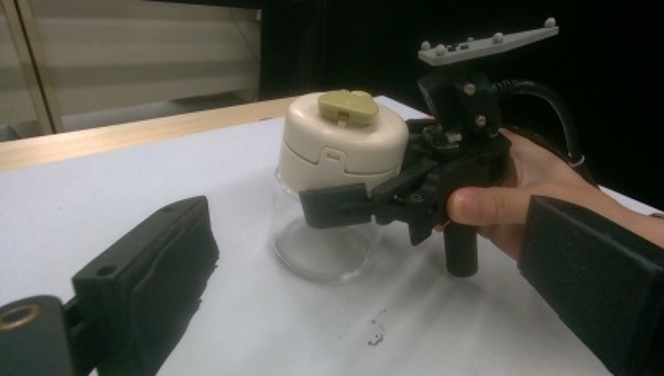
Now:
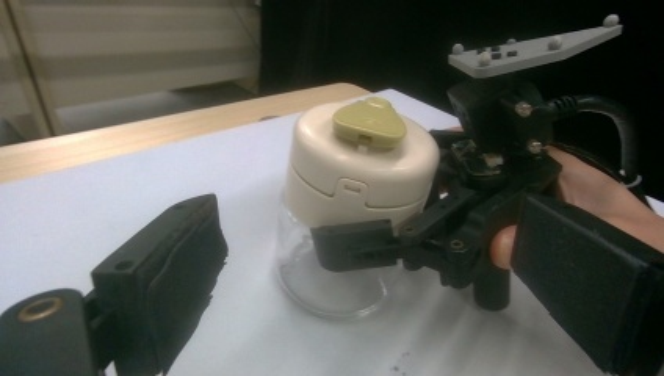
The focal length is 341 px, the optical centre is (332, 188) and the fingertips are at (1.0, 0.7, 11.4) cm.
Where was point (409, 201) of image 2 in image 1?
[381, 169]
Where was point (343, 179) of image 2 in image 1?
[325, 148]
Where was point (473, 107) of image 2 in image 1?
[434, 91]
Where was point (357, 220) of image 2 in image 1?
[338, 184]
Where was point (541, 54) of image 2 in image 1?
[485, 46]
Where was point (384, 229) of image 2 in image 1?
[359, 190]
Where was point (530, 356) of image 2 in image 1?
[494, 316]
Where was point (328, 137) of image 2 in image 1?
[314, 116]
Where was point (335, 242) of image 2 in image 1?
[319, 202]
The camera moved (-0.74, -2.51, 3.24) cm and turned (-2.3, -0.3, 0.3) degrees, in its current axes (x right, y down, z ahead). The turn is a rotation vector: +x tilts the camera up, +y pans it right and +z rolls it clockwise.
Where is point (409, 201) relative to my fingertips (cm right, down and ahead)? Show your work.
Same point in image 1: (381, 169)
Lens distortion: small
Without the rotation = (381, 169) rotated by (2.3, 0.3, -0.3) degrees = (383, 155)
Disparity in y = 155 - 201 = -46 px
Pixels from centre = 155 - 188 = -33 px
Depth = (focal length * move down - pixels from centre * move ahead) / disparity = (341 * (-2.51) - (-33) * 3.24) / (-46) = (-855.91 - (-106.92)) / (-46) = -748.99 / (-46) = 16.3 cm
Right of the camera = (x - centre x) * depth / focal length = (409 - 332) * 16.3 / 341 = 3.7 cm
Down from the camera = (y - centre y) * depth / focal length = (201 - 188) * 16.3 / 341 = 0.6 cm
Offset = (right, down, depth) - fingertips = (3.7, 0.6, 16.3) - (1.0, 0.7, 11.4) = (2.7, -0.1, 4.9) cm
Would the fingertips close on that exact spot? no
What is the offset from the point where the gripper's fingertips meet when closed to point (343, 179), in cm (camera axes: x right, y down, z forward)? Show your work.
Same point in image 1: (325, 148)
Lens distortion: small
Without the rotation = (325, 148) rotated by (2.3, 0.3, -0.3) degrees = (327, 134)
Disparity in y = 134 - 179 = -45 px
Pixels from centre = 134 - 188 = -54 px
Depth = (focal length * move down - pixels from centre * move ahead) / disparity = (341 * (-2.51) - (-54) * 3.24) / (-45) = (-855.91 - (-174.96)) / (-45) = -680.95 / (-45) = 15.1 cm
Right of the camera = (x - centre x) * depth / focal length = (343 - 332) * 15.1 / 341 = 0.5 cm
Down from the camera = (y - centre y) * depth / focal length = (179 - 188) * 15.1 / 341 = -0.4 cm
Offset = (right, down, depth) - fingertips = (0.5, -0.4, 15.1) - (1.0, 0.7, 11.4) = (-0.5, -1.1, 3.7) cm
Would the fingertips close on that exact spot? no
